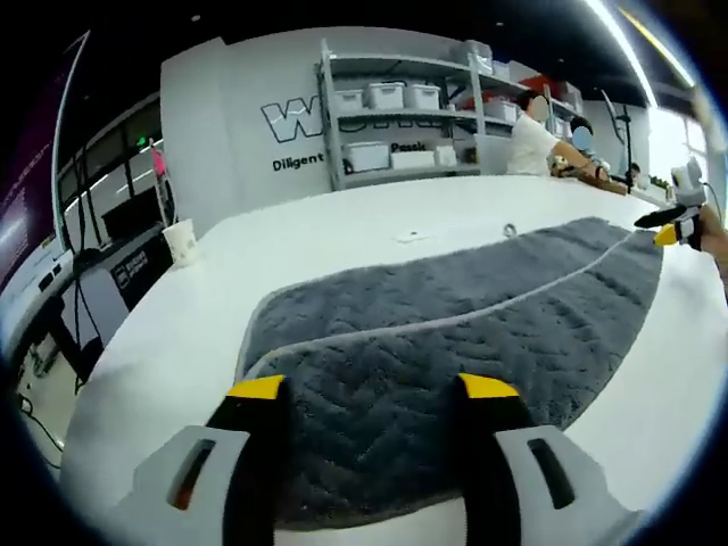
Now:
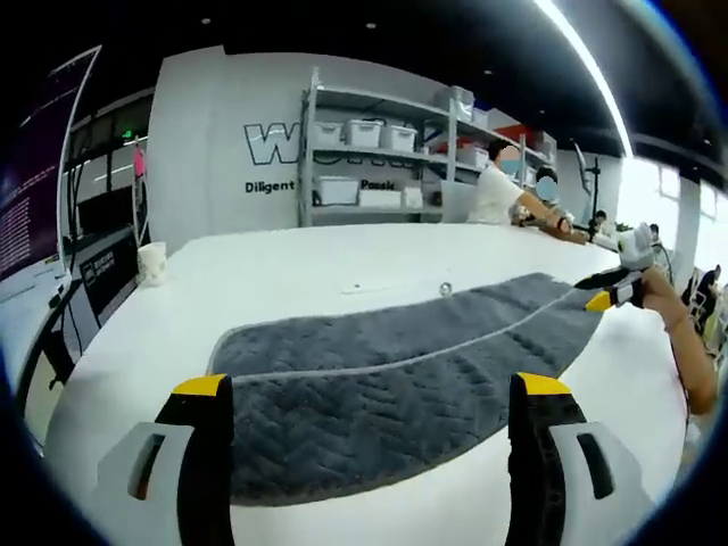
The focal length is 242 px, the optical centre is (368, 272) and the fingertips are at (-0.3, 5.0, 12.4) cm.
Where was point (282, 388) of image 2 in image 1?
[345, 356]
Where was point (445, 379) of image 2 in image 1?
[544, 324]
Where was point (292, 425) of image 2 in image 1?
[367, 408]
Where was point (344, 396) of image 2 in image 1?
[431, 357]
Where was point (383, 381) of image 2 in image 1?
[476, 333]
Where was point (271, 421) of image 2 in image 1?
[334, 405]
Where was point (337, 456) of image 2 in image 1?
[435, 446]
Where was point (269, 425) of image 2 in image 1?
[332, 412]
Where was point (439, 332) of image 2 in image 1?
[521, 273]
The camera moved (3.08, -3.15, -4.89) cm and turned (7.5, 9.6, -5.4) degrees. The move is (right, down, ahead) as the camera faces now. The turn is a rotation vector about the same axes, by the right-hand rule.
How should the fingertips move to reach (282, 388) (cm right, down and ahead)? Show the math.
Same point in image 1: (345, 356)
Lens distortion: too large to triangulate
Depth by eye ~ 18.8 cm
Right of the camera ~ -7.7 cm
Down from the camera ~ 10.3 cm
Offset = (right, down, depth) - fingertips = (-7.7, 10.3, 18.8) - (-0.3, 5.0, 12.4) = (-7.4, 5.3, 6.4) cm
Would closing now pinch that exact spot? no
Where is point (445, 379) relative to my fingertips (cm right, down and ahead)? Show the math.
Same point in image 1: (544, 324)
Lens distortion: too large to triangulate
Depth by eye ~ 21.0 cm
Right of the camera ~ 7.4 cm
Down from the camera ~ 10.3 cm
Offset = (right, down, depth) - fingertips = (7.4, 10.3, 21.0) - (-0.3, 5.0, 12.4) = (7.7, 5.3, 8.6) cm
Would closing now pinch that exact spot? no
